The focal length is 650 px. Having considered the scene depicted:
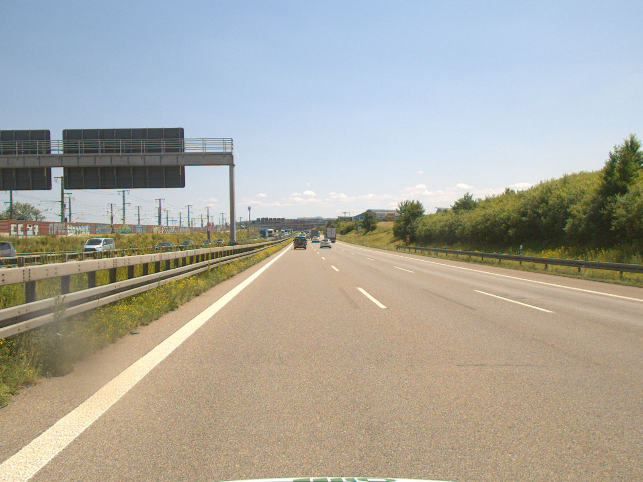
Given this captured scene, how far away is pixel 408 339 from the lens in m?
10.4

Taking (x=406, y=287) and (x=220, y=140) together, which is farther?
(x=220, y=140)

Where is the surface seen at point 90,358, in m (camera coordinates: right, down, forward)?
(-2.98, 1.45, 8.32)

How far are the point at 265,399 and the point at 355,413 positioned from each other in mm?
943

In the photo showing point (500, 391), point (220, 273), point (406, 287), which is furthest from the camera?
point (220, 273)

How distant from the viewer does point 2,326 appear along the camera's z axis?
277 inches

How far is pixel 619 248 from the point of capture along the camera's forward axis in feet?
151

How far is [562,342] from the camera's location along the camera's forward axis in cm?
1031

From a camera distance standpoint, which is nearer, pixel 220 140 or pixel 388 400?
pixel 388 400

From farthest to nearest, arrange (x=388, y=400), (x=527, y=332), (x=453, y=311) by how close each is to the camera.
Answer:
1. (x=453, y=311)
2. (x=527, y=332)
3. (x=388, y=400)

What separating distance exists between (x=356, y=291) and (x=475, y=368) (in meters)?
12.0

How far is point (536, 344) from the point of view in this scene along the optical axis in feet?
32.8

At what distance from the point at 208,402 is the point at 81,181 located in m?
45.7

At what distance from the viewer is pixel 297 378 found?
729cm

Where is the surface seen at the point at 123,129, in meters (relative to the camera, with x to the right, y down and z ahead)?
(-14.80, -7.92, 48.28)

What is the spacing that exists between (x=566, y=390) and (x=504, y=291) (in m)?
14.0

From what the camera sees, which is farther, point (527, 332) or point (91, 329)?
point (527, 332)

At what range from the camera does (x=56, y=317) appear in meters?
8.44

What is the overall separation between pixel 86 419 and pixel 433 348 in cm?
540

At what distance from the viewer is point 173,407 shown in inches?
235

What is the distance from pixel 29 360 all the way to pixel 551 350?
7013 mm

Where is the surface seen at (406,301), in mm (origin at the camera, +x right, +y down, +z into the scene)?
(2221, 1501, 16979)

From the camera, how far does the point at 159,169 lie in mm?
48546
